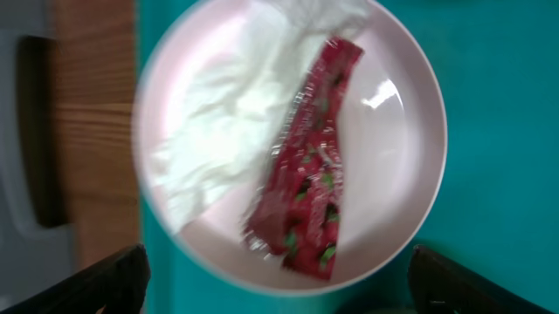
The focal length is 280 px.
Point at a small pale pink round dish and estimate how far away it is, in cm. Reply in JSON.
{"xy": [393, 117], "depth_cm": 16.8}
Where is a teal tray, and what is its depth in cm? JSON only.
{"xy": [487, 39], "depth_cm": 15.6}
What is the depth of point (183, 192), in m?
0.211
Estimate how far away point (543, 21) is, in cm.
15.0
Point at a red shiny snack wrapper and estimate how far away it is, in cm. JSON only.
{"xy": [307, 139], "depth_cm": 16.6}
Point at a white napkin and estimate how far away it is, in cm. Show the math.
Pixel: (210, 157)
Endpoints: (201, 68), (280, 123)
Size in pixels = √((280 - 201)² + (123 - 68)²) = 96 px
Actual size ≈ 6.7 cm
Depth = focal length · actual size / size in pixels = 280 · 6.7 / 96 = 19.5 cm
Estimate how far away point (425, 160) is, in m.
0.159
